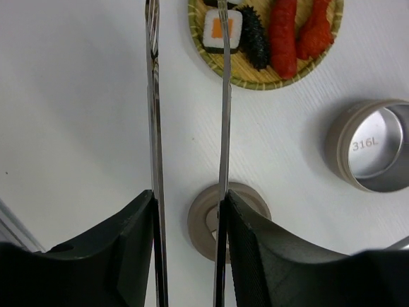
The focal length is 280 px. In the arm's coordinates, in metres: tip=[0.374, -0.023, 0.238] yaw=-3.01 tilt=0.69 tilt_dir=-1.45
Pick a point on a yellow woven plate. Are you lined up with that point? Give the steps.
Yellow woven plate: at (268, 83)
Spot straight below the gripper: (189, 145)
Error right in the picture ≈ 0.096 m
Error up in the picture ≈ 0.078 m
Picture right, in the arm's axes = (cos(yaw), sin(yaw)) = (cos(-3.01), sin(-3.01)) = (-0.991, -0.131)
Picture up, in the arm's axes = (-sin(yaw), cos(yaw)) = (0.131, -0.991)
Move = error right × picture right + error up × picture up = 0.096 × (-0.991, -0.131) + 0.078 × (0.131, -0.991) = (-0.085, -0.090) m
Goal = tip + move = (0.374, -0.023) + (-0.085, -0.090) = (0.289, -0.113) m
Distance to move = √((-0.085)² + (-0.090)²) = 0.124 m
Lined up (within 0.02 m)? 0.124 ≥ 0.02, so no
